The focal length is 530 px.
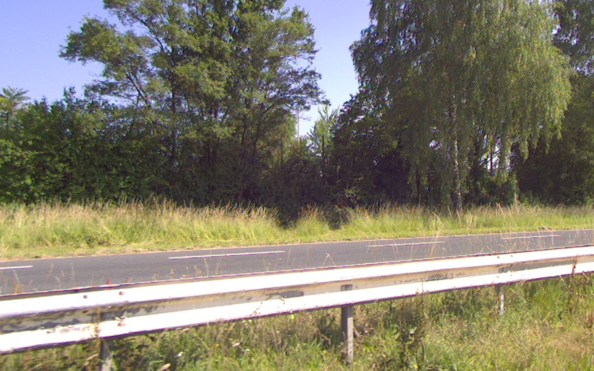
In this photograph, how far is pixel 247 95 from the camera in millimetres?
27303

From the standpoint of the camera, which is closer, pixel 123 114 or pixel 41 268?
pixel 41 268

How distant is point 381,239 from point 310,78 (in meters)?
10.9

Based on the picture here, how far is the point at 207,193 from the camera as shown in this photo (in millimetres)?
27812

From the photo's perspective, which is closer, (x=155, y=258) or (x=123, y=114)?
(x=155, y=258)

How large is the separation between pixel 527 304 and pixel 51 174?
71.6 ft

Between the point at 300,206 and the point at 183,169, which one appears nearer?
the point at 183,169

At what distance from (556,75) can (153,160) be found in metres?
19.4

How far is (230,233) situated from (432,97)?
39.6 ft

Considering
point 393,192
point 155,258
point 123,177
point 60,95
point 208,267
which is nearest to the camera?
point 208,267

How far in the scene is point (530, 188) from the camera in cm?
4485

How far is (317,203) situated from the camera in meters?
30.8

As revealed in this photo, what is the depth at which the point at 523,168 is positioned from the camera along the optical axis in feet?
146

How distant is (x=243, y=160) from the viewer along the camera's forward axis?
97.0ft

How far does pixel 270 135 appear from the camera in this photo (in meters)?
29.0

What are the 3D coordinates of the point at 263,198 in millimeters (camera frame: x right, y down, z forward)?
(-1806, 706, 28765)

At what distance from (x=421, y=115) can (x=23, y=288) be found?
19.2m

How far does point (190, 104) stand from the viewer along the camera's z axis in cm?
2540

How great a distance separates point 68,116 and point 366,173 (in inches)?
679

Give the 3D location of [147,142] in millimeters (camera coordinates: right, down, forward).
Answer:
(-7476, -2081, 26834)

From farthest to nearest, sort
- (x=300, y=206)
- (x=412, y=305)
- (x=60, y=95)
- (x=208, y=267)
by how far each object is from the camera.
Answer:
(x=300, y=206) → (x=60, y=95) → (x=208, y=267) → (x=412, y=305)

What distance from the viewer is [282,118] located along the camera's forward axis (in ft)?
87.1

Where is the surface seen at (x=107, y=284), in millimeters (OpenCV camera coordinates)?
(-3717, 1861, 10549)
